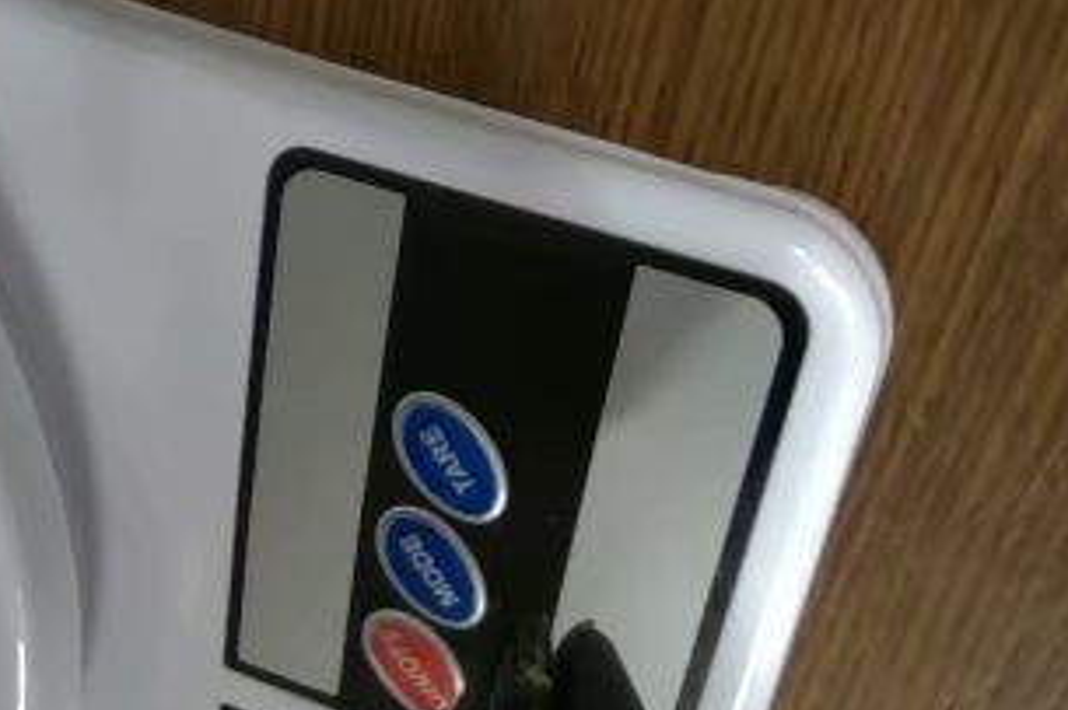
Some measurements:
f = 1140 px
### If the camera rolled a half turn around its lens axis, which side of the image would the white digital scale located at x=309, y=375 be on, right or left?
right

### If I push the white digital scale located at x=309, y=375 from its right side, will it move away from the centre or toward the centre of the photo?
away from the centre

